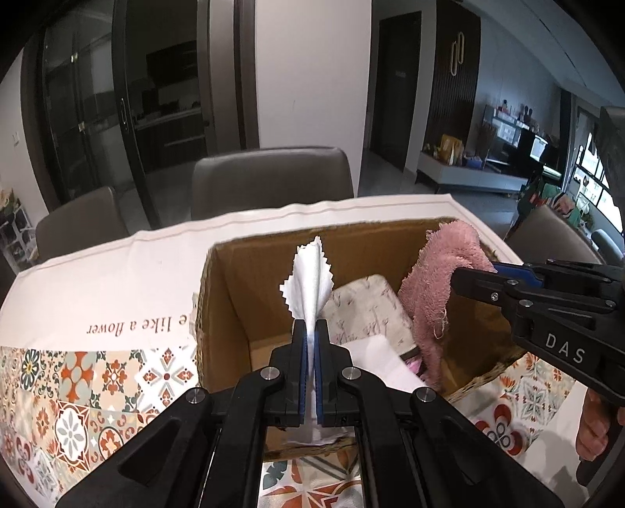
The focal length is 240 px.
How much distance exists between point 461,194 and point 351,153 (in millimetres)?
1708

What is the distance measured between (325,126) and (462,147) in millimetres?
1626

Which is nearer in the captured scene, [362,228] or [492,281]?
[492,281]

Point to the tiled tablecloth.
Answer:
[78,391]

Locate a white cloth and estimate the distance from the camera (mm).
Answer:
[311,281], 116 mm

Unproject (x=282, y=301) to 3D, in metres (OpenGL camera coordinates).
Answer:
(-0.026, -0.033, -0.224)

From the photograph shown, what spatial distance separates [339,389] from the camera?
0.07 meters

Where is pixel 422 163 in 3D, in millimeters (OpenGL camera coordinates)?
(1160, 1058, -2132)

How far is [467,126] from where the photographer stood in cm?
193.1

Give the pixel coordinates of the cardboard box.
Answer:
(234, 313)

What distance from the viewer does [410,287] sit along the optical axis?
186 mm

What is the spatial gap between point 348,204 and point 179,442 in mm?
518

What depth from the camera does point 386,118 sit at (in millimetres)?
2586

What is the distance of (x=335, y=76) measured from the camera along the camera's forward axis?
928 millimetres

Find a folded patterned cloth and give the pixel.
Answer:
[367, 309]

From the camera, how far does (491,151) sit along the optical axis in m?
2.09

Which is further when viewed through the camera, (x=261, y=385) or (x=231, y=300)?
(x=231, y=300)

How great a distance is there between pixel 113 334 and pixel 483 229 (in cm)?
76.6

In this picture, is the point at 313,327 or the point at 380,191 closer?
the point at 313,327

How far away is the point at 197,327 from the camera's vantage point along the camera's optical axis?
116 millimetres

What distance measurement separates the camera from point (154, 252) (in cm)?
39.5
